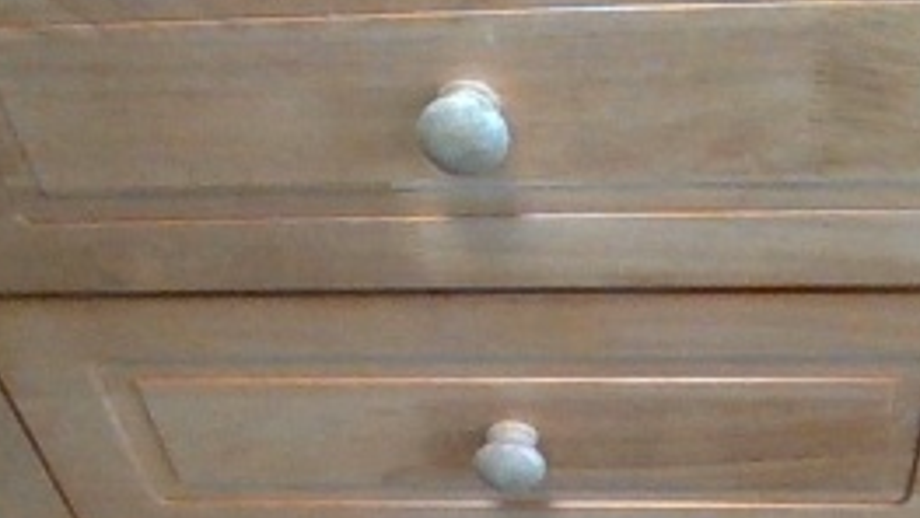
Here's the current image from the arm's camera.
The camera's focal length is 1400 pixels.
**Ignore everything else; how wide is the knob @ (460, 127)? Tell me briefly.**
The knob @ (460, 127): about 1.0 in.

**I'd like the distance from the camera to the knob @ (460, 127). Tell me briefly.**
About 15.0 in.

